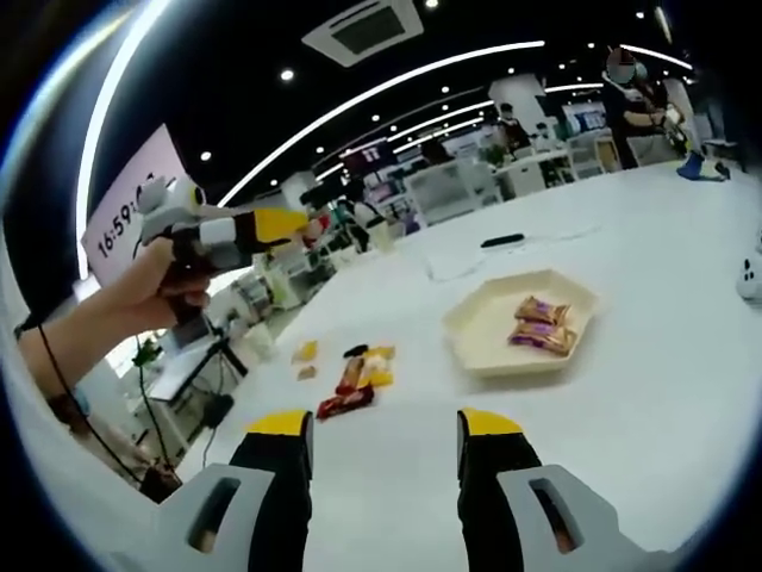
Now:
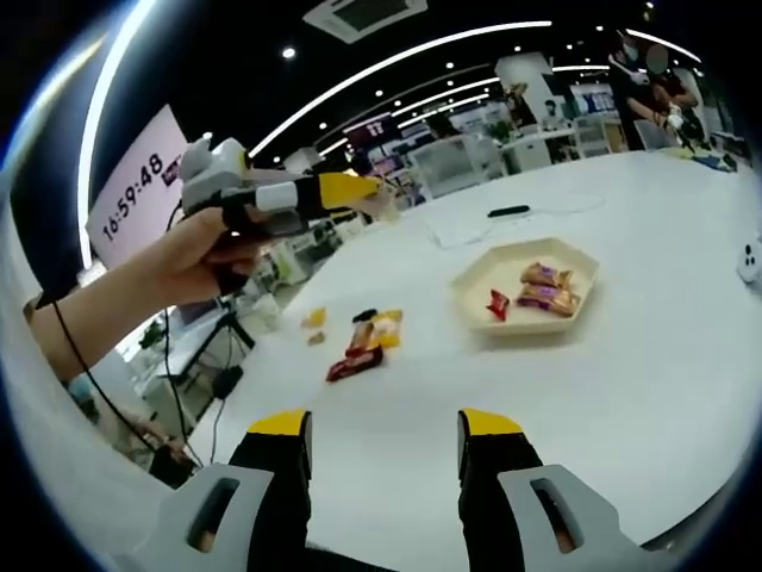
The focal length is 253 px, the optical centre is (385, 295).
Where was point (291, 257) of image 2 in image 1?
[285, 282]
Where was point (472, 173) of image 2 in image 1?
[466, 199]
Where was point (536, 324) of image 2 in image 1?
[531, 363]
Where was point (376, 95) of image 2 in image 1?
[373, 120]
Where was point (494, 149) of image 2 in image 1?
[488, 174]
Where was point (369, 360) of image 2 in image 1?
[359, 399]
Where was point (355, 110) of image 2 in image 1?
[351, 134]
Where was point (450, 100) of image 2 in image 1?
[445, 125]
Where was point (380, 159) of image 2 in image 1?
[375, 184]
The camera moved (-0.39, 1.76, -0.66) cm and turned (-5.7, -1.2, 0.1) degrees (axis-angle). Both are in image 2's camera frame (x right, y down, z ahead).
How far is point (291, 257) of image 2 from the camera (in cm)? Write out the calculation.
Match in image 1: (285, 282)
Lens distortion: small
Without the rotation = (285, 282) rotated by (5.7, 1.2, -0.1) degrees = (290, 257)
Parallax in x = 290 - 291 = -1 px, too small to triangulate
Depth ≈ 363.4 cm
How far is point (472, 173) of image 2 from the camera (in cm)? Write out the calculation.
Match in image 1: (466, 199)
Lens distortion: too large to triangulate
Depth ≈ 163.5 cm
